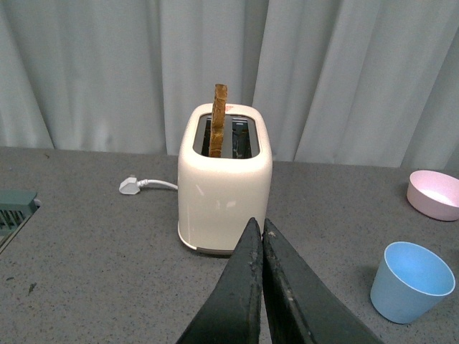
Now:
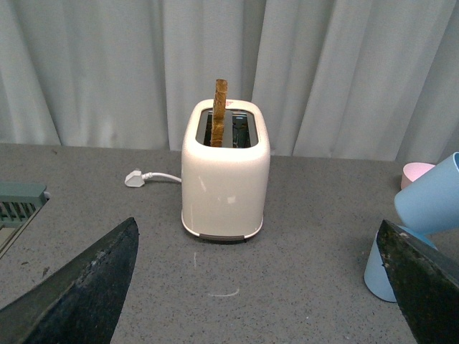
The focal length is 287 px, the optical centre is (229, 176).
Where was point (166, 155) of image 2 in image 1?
[162, 160]
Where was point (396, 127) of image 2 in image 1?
[402, 132]
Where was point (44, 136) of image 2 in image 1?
[36, 139]
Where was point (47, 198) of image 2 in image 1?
[38, 206]
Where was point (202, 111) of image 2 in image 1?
[200, 116]
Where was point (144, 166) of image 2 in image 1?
[140, 172]
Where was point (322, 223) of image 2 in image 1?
[325, 234]
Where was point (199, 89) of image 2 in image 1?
[198, 91]
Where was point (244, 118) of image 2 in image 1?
[245, 124]
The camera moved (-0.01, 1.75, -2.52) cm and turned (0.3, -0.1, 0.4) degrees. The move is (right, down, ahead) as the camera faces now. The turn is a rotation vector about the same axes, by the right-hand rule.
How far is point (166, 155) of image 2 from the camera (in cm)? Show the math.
In image 1: (162, 160)
Lens distortion: small
Without the rotation = (162, 160) rotated by (-0.3, 0.1, -0.4) degrees = (162, 162)
Shift in y = 162 − 155 = 7 px, too small to triangulate
Depth by eye ≈ 69.6 cm
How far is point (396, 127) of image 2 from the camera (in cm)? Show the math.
In image 1: (402, 132)
Lens distortion: small
Without the rotation = (402, 132) rotated by (-0.3, 0.1, -0.4) degrees = (402, 132)
Shift in x = 402 − 396 = 6 px, too small to triangulate
Depth by eye ≈ 67.4 cm
